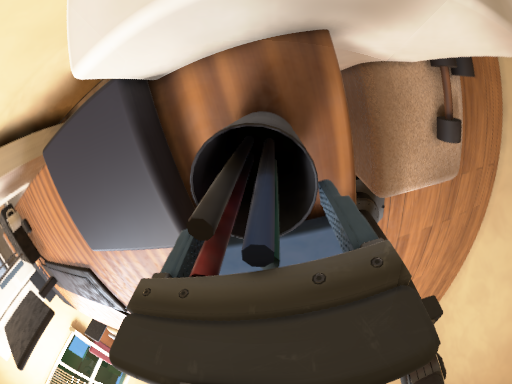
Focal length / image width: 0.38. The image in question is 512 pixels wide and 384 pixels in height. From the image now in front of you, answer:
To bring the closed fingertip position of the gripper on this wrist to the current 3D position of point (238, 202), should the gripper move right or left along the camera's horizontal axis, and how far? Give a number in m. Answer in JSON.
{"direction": "left", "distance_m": 0.018}

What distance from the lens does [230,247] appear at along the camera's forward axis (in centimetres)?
29.3

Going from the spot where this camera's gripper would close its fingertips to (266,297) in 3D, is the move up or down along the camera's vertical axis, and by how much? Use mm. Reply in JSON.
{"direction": "down", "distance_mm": 24}

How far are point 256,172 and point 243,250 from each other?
20.3 cm

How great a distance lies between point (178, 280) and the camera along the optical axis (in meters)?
0.071

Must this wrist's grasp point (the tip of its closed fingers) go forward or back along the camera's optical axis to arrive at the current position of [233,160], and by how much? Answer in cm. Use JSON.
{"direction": "back", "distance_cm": 1.9}

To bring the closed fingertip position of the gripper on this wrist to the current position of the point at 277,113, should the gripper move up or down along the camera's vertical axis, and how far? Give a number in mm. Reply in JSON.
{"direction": "up", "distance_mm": 108}

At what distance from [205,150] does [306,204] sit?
0.085 metres

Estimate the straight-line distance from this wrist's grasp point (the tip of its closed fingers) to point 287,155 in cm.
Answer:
11.4

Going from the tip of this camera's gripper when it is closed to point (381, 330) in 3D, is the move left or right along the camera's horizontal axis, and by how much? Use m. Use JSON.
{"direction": "right", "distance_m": 0.026}

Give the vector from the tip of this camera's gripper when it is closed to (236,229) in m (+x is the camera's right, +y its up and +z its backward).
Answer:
(-0.022, -0.021, -0.003)

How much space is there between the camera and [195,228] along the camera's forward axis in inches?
2.90

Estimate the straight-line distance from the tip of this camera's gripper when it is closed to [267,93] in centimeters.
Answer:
14.5

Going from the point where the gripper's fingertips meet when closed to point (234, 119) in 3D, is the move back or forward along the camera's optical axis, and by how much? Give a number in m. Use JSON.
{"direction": "forward", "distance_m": 0.079}

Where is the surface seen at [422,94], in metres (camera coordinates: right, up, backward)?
(0.600, 0.351, -0.448)

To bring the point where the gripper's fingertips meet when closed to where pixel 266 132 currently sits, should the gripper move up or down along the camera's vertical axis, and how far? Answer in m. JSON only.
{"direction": "up", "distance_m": 0.085}

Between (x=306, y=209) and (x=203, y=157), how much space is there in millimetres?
87

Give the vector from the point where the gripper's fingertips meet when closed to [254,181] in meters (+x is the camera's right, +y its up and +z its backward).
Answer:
(-0.008, 0.024, -0.093)

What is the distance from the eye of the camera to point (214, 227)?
7.5 centimetres

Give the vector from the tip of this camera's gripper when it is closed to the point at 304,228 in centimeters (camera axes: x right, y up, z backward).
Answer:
(6.4, -4.3, -11.7)
